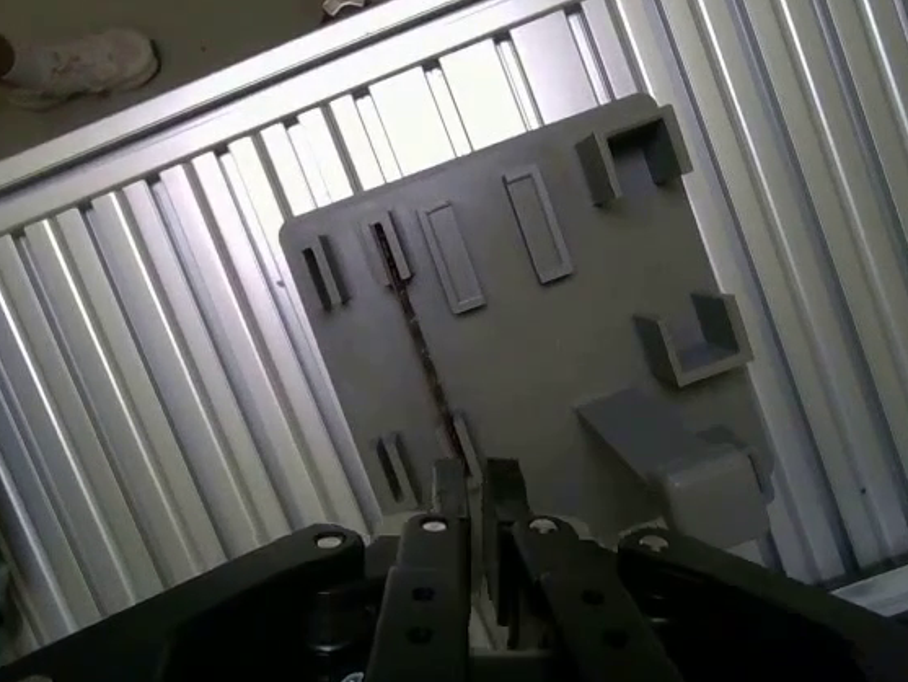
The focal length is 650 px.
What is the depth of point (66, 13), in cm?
110.7
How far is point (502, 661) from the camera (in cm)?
8.3
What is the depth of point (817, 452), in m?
0.34
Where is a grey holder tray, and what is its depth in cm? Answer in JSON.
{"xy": [546, 252], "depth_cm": 32.7}
